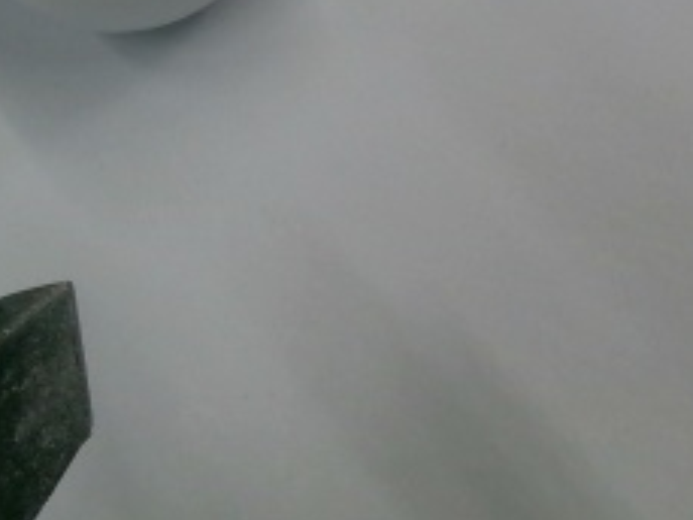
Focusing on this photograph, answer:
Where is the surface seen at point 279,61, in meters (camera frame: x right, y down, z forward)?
(-0.018, -0.054, 0.180)

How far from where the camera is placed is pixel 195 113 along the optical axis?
6.91 inches

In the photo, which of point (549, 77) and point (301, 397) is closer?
point (301, 397)

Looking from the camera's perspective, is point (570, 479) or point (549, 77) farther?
point (549, 77)

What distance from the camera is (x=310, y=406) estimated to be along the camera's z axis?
0.486 feet

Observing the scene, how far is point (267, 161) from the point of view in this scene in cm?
17.0

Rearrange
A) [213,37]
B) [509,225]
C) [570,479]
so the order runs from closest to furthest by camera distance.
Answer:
[570,479], [509,225], [213,37]

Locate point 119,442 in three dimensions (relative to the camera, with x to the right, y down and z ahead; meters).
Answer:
(-0.051, 0.041, 0.147)

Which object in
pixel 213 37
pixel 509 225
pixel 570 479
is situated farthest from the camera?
pixel 213 37

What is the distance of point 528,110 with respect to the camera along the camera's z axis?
0.563ft

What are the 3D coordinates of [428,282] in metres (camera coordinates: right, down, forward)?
(0.020, 0.005, 0.157)

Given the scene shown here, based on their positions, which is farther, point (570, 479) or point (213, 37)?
point (213, 37)

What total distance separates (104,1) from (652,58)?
139mm

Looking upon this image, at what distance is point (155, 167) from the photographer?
0.170m

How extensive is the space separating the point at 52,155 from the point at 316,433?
100 mm

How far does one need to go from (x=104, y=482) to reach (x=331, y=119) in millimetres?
103

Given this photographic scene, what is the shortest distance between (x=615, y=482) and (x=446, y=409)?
0.128 ft

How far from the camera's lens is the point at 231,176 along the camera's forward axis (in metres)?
0.169

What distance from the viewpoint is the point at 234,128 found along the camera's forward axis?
0.173 metres

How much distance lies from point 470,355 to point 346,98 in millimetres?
75

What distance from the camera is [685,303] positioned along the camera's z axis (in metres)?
0.152

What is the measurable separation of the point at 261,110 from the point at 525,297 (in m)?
0.083

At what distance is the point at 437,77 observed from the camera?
0.578 feet
